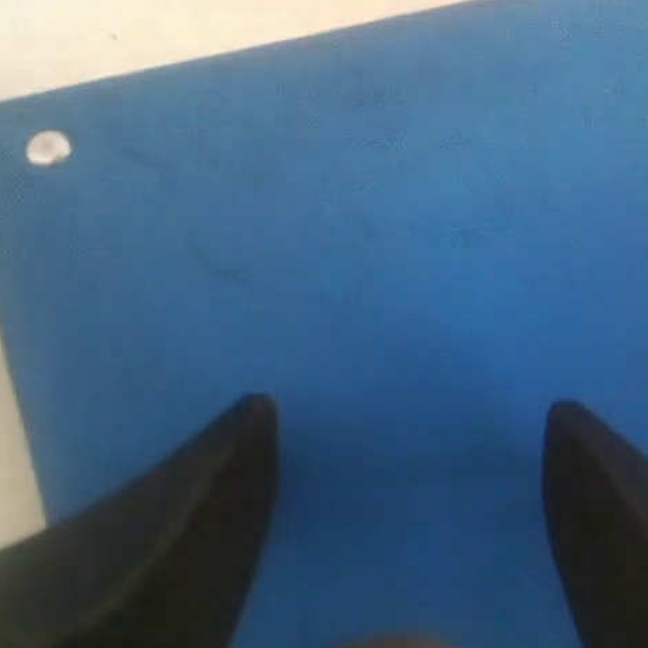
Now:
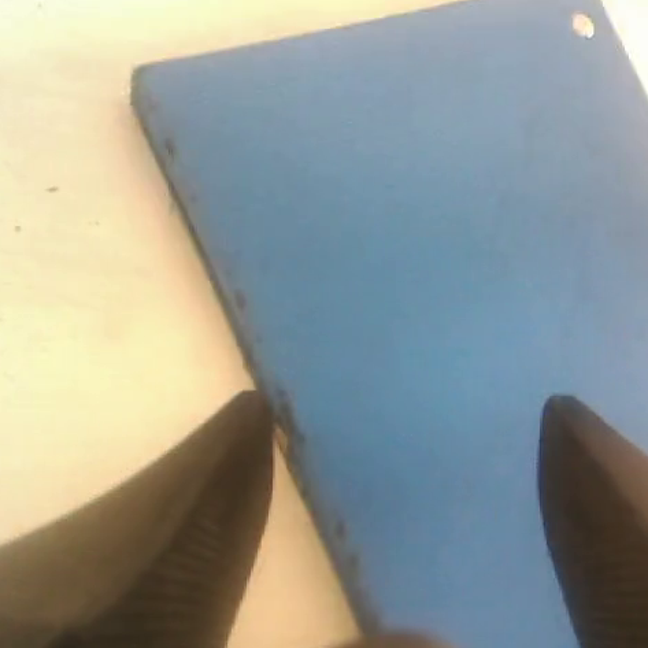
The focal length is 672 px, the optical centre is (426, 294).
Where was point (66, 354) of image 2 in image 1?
out of view
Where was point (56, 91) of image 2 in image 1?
out of view
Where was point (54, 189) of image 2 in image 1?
out of view
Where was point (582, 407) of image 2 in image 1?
moved
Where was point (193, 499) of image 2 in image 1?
on the gripper
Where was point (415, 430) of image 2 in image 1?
out of view
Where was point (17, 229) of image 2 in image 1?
out of view
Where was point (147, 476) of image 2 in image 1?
on the gripper
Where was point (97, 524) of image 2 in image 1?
on the gripper
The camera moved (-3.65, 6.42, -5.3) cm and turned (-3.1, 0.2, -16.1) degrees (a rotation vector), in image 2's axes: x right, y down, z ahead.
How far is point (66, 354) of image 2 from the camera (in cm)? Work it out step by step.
Same point in image 1: out of view, so can't triangulate
Depth ≈ 15.1 cm
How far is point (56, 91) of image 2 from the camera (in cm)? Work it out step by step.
Same point in image 1: out of view, so can't triangulate
Depth ≈ 16.6 cm
